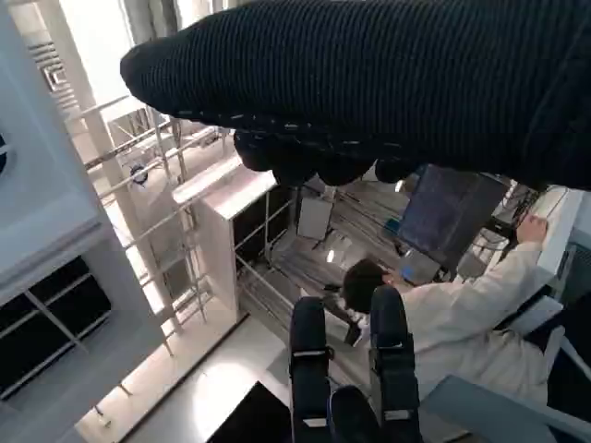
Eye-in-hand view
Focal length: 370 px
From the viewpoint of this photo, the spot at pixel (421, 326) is 0.942 meters away.
